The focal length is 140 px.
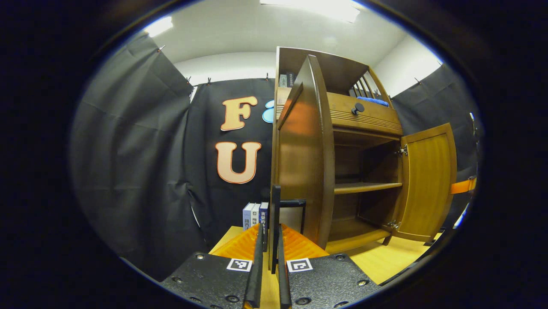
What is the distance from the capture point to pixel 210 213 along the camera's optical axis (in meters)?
0.73

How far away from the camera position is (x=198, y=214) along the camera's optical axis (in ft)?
2.33

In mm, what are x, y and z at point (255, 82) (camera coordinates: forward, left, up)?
(822, 121, 586)

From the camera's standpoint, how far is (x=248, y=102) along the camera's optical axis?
2.574 feet

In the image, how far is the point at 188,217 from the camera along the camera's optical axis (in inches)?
26.12

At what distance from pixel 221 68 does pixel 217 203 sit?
1.20m

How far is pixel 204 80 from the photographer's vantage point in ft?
2.92

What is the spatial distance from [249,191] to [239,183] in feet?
0.26

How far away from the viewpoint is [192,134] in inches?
29.89

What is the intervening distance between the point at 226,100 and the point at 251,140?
0.36 meters

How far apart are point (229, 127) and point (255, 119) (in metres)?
0.16

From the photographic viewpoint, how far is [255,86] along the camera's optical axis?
81.7 centimetres

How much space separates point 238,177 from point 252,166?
0.10m

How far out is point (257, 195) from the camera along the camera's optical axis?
0.73 m

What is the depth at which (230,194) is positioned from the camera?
725 millimetres

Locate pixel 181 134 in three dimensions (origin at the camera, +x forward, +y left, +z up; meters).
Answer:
(0.738, 0.598, 0.165)

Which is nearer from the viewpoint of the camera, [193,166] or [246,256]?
[246,256]

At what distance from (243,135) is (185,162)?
1.400 feet

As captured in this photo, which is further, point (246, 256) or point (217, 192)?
point (217, 192)

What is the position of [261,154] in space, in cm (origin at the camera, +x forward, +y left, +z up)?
(74.7, 6.5, 1.4)

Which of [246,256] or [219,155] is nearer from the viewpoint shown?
[246,256]
